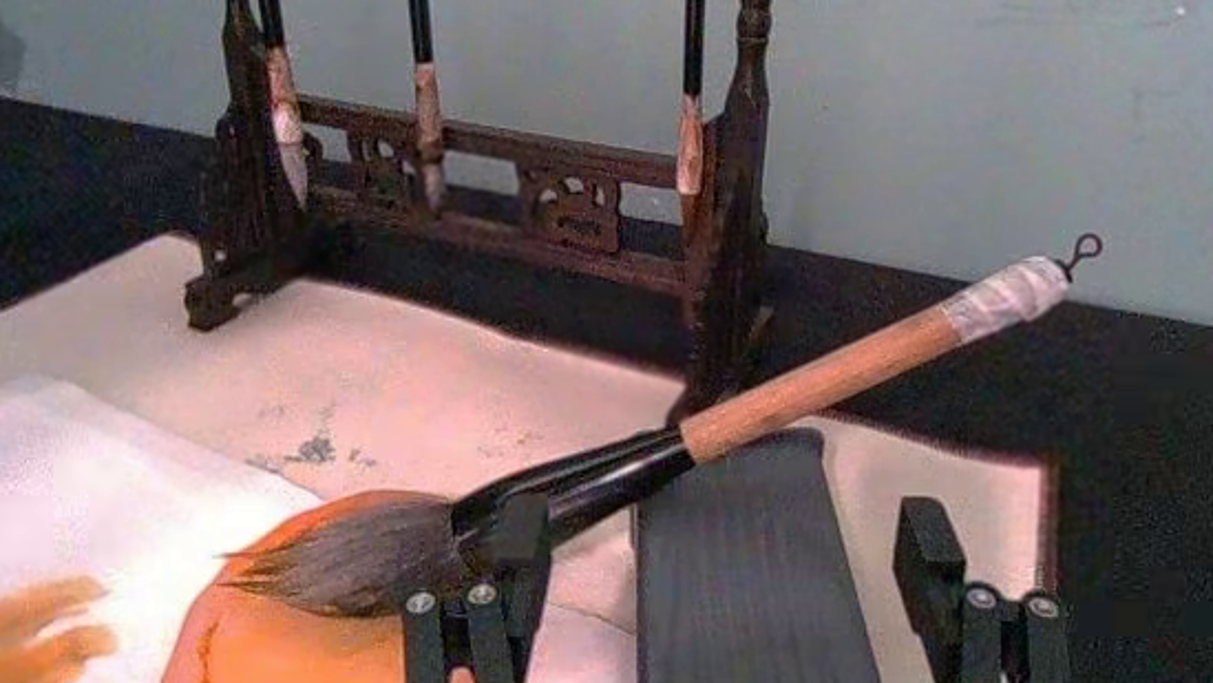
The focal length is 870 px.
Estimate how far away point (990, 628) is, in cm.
13.4
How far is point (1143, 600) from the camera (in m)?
0.28
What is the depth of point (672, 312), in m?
0.44
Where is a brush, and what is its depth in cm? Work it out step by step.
Pixel: (363, 562)
Opposite edges: (278, 599), (1053, 307)
Size in the image = √((1053 − 278)² + (599 − 307)²) = 828 px
Real size ≈ 23.2 cm
Distance = focal length × real size / size in the image = 870 × 23.2 / 828 = 24.4 cm
